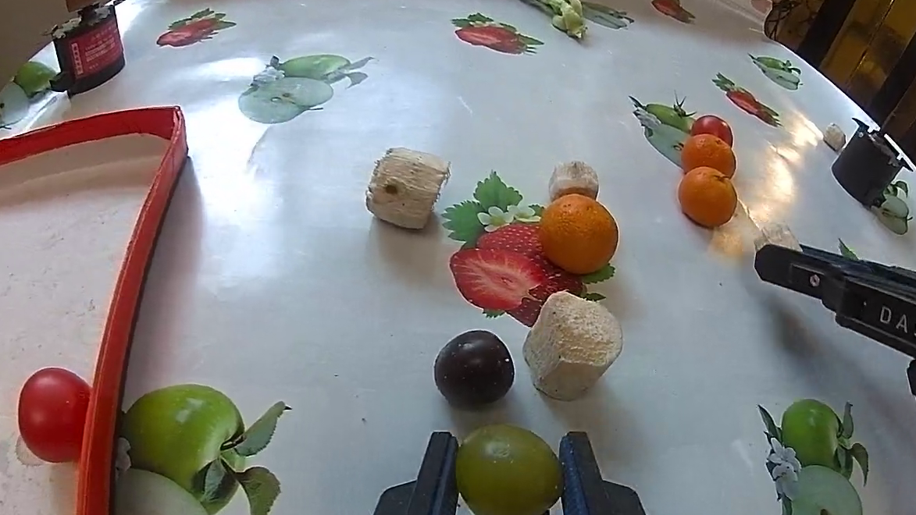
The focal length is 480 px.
**Question:** For someone standing opposite the camera and facing it, is the green fruit at x=507, y=467 to their left or right of the tomato at x=707, y=125?
A) left B) right
**Answer:** B

**Question:** If the tomato at x=707, y=125 should be pushed toward the green fruit at x=507, y=467, do the fingers go on its right or left side in the camera image?
A) right B) left
**Answer:** A

**Question:** Cropping slivers off the image's lower edge, which object is lost sooner, the beige corn-like chunk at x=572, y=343 or the tomato at x=707, y=125?
A) the beige corn-like chunk B) the tomato
**Answer:** A

